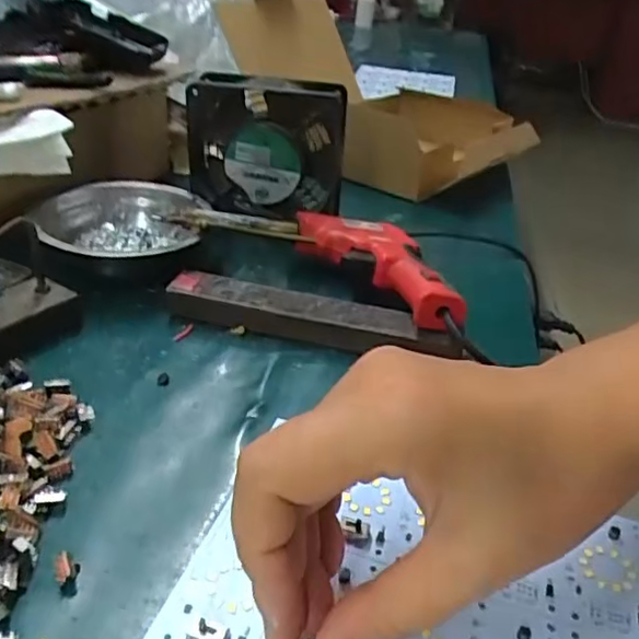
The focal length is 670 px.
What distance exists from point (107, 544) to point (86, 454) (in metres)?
0.055

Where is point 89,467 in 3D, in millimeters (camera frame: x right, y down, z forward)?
(-109, 70, 319)

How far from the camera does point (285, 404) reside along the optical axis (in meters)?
0.367

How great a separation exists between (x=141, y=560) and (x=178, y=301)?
19.0cm

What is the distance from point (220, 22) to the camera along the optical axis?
786mm

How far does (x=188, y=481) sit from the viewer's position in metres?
0.320

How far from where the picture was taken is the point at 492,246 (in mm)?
557

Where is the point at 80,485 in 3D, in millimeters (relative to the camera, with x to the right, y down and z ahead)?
(-110, 76, 310)

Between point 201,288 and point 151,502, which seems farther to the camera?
point 201,288

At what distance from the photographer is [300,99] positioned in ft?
1.619

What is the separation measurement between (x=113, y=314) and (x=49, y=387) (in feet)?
0.295

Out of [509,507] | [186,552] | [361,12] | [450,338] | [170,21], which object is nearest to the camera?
[509,507]

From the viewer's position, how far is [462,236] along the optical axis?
555 mm

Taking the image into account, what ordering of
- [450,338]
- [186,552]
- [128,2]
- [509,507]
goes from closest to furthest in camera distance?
[509,507] → [186,552] → [450,338] → [128,2]

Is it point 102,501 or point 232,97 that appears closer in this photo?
point 102,501

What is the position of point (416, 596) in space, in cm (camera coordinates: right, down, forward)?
(2.8, 8.0, 19.3)

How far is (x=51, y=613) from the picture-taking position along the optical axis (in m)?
0.257

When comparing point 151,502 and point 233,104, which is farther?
point 233,104

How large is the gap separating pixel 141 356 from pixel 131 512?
11.4 centimetres

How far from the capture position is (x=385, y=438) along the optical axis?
6.91 inches

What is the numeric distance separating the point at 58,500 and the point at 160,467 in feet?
0.162

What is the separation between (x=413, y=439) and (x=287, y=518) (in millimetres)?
40

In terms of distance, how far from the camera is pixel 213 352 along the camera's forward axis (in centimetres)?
41.3
